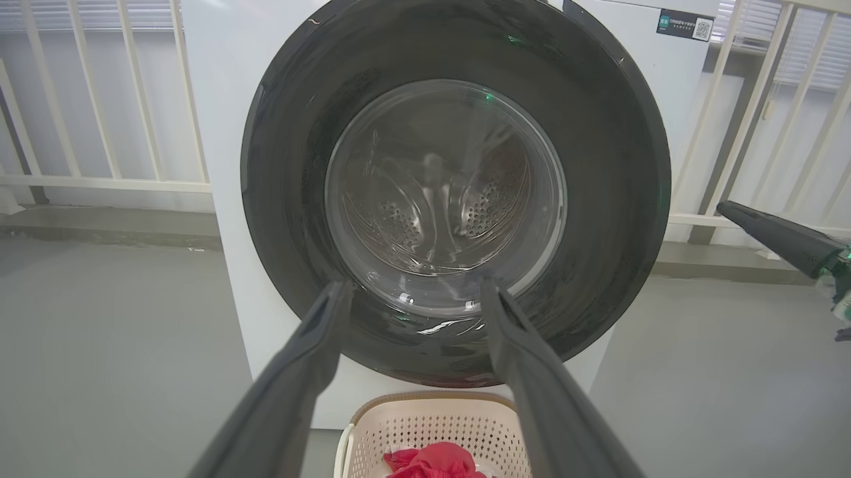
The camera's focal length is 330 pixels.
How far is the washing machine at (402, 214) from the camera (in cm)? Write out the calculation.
True size ≈ 56.6 cm
Opposite edges: (217, 214), (667, 214)
Size in pixels = 667 − 217 = 450 px
Depth = focal length × true size / size in pixels = 330 × 56.6 / 450 = 41.5 cm
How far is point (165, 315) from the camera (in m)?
0.947
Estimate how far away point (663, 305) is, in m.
1.173
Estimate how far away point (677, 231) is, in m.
1.612
